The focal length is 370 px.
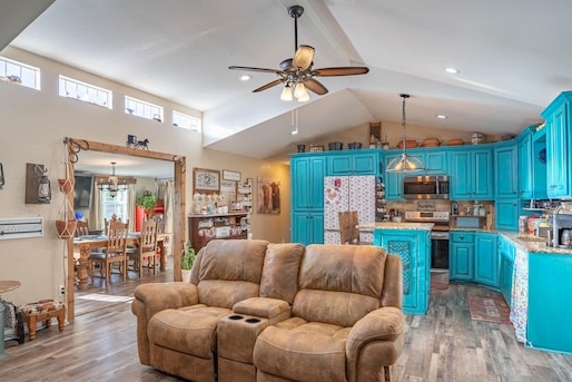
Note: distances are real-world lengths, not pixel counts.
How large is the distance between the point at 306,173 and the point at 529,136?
399cm

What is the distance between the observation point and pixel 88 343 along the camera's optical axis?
3488 millimetres

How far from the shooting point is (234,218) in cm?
743

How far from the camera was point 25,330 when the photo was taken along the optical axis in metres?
3.59

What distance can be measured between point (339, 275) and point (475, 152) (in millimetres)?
5001

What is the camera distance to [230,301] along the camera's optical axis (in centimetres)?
312

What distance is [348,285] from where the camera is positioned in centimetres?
279

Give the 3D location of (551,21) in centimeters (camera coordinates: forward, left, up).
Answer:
(242, -167, 107)

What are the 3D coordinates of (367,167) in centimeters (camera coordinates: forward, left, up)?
(735, -161, 46)

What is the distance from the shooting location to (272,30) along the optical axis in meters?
4.13

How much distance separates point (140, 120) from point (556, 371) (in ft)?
17.7

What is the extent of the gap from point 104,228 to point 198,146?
465 cm

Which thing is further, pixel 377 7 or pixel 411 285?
pixel 411 285

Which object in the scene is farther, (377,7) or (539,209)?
(539,209)

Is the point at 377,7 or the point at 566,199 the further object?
the point at 566,199

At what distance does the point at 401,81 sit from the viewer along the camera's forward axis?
16.7 ft

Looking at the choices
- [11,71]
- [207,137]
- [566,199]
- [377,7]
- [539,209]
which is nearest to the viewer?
[377,7]

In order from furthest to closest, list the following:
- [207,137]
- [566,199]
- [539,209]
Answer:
[207,137] → [539,209] → [566,199]

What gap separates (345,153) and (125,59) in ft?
15.1

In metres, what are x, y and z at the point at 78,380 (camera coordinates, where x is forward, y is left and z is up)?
(2.73, 1.61, -1.47)

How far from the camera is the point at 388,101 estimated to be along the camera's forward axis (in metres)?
6.36

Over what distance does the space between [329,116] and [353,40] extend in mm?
3027

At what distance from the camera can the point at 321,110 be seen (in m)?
6.62
